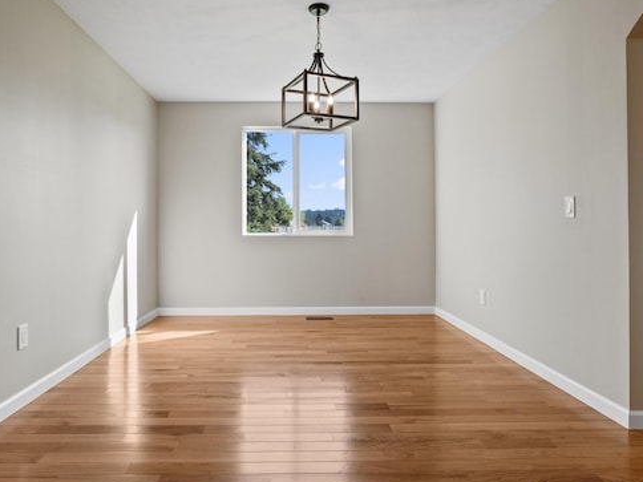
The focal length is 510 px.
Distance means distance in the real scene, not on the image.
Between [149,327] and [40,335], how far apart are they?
211 cm

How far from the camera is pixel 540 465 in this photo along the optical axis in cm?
215

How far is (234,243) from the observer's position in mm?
5728

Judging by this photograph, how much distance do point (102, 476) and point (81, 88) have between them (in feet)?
8.85

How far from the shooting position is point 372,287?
5869 mm

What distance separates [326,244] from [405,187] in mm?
1132

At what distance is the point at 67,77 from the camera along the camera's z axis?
10.8ft

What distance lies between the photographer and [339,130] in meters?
5.79

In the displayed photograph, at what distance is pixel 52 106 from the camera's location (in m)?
3.07

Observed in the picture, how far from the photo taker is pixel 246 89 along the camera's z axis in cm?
515

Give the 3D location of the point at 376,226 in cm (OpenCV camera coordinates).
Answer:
(63, -17, 587)

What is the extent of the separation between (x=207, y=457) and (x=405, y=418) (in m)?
1.03

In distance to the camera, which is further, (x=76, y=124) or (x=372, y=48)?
(x=372, y=48)

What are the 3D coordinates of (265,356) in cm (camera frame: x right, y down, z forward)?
(-44, 89, 391)

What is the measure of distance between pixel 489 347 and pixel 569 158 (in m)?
1.82

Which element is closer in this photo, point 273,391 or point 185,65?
point 273,391

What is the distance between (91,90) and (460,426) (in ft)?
11.1

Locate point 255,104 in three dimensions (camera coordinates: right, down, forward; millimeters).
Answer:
(-756, -1564, 5712)

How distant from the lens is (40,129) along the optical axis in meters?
2.92

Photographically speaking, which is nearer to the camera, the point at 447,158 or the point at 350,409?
the point at 350,409

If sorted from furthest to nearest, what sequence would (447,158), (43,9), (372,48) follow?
(447,158)
(372,48)
(43,9)

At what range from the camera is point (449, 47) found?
4.05m

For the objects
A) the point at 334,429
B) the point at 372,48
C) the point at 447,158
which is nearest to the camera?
the point at 334,429
